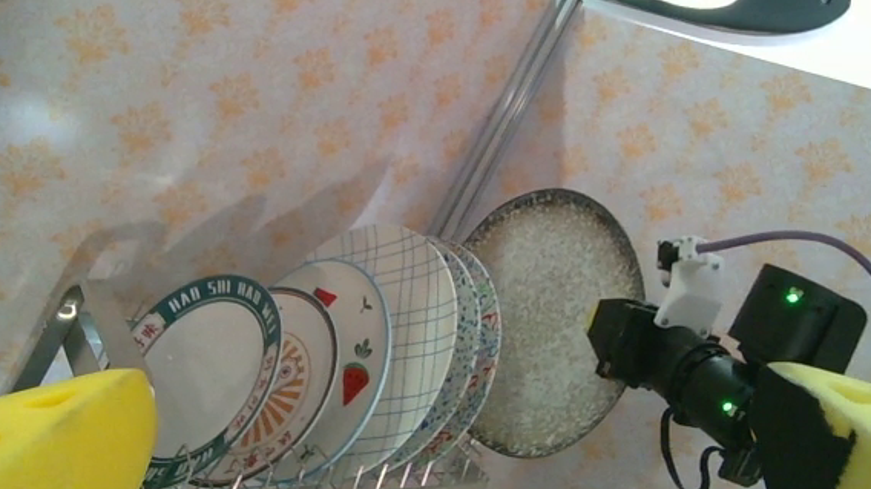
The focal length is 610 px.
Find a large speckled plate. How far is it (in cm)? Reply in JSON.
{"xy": [555, 252], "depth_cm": 63.4}
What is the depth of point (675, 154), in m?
0.79
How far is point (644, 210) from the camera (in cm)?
79.4
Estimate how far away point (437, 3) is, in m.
0.75
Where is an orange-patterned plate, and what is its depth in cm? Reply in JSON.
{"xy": [290, 413], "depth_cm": 49.6}
